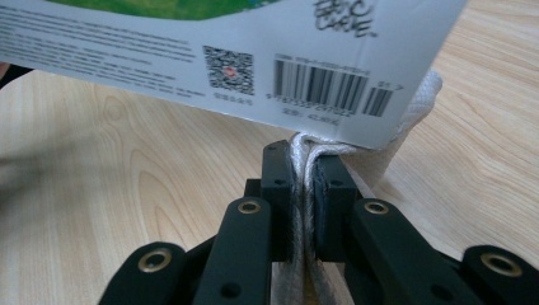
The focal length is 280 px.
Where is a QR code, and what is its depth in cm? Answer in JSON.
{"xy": [229, 64], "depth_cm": 7.9}
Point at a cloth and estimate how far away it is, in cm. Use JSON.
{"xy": [365, 162], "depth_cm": 11.1}
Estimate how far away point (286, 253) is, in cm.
8.0
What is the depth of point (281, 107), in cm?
8.5
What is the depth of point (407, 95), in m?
0.072
